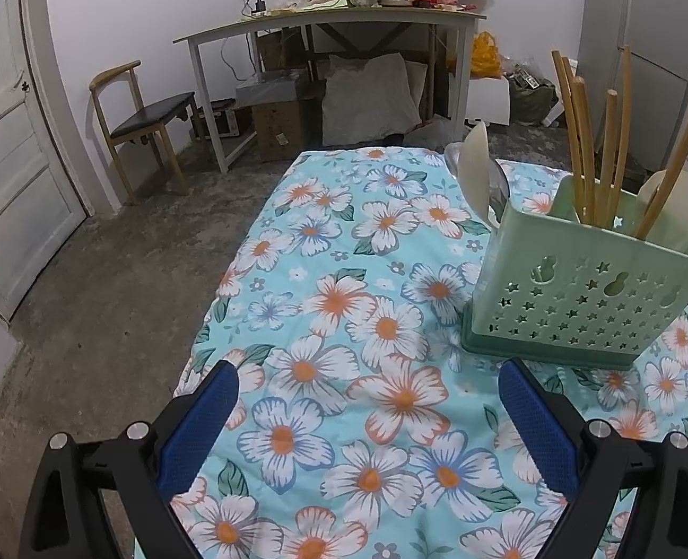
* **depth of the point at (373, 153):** 45.0 centimetres
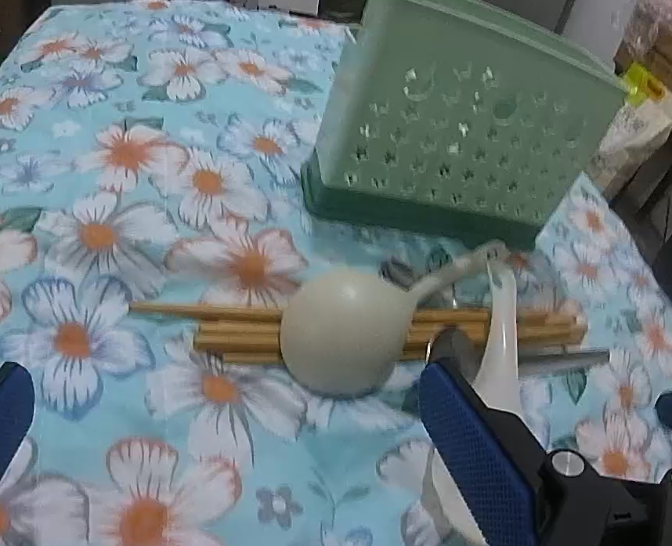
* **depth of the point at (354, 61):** 23.7 centimetres
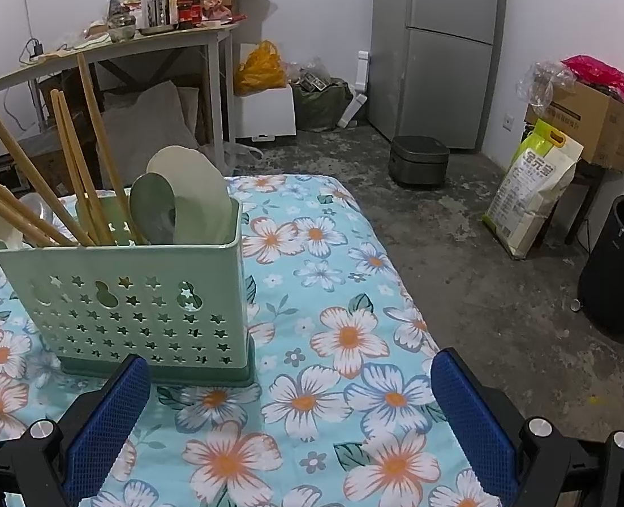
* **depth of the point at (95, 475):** 6.1 centimetres
